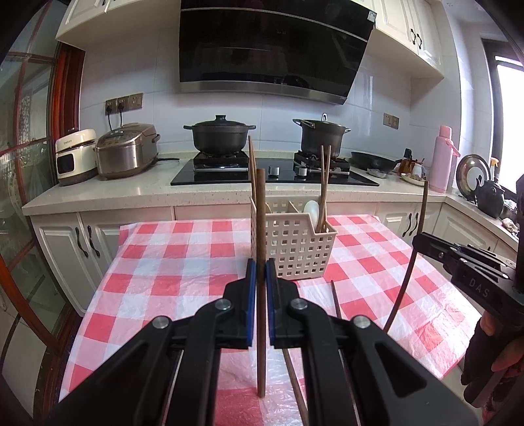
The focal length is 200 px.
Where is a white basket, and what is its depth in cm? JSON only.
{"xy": [301, 253], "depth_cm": 34.6}
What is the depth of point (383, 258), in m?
0.441
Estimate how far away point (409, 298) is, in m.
0.311
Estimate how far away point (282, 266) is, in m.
0.359
